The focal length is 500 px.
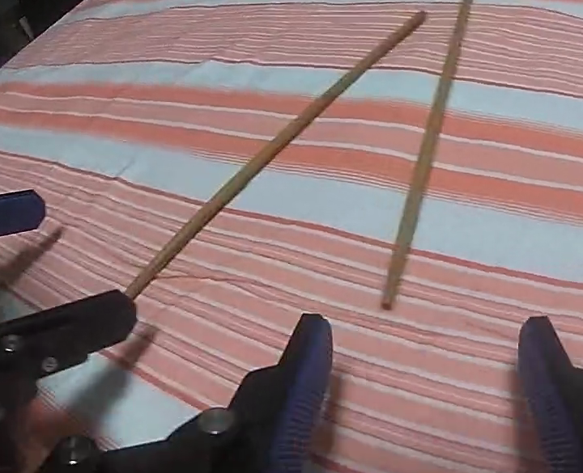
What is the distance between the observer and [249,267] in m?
0.187

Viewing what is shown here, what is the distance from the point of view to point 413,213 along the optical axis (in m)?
0.182

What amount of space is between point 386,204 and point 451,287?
4.5 cm

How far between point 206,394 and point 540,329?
0.105 m

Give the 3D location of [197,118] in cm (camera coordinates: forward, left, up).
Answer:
(26.8, 5.4, 6.3)

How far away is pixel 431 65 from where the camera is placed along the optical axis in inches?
9.48

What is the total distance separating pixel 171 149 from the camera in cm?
25.5

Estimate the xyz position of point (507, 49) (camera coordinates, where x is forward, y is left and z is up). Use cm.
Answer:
(23.5, -11.2, 10.1)

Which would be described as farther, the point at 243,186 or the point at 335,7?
the point at 335,7

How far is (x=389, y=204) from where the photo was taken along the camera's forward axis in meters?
0.188

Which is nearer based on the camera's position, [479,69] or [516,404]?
[516,404]

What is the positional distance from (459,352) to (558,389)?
0.057 metres

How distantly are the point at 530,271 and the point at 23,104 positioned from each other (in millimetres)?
400

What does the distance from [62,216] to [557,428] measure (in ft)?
0.799

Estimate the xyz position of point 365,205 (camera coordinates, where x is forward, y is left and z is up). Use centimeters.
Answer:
(19.2, -2.9, 1.2)

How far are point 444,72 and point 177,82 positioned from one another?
16.8 centimetres

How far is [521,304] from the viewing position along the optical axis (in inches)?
5.73

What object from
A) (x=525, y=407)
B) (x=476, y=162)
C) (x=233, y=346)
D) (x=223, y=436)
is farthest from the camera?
(x=476, y=162)

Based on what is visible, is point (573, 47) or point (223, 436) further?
point (573, 47)

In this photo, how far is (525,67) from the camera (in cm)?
22.1

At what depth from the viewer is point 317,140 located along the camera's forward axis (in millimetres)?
225

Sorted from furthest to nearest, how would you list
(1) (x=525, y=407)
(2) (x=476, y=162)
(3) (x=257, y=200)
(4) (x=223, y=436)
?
(3) (x=257, y=200), (2) (x=476, y=162), (1) (x=525, y=407), (4) (x=223, y=436)

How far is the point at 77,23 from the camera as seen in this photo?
0.474m
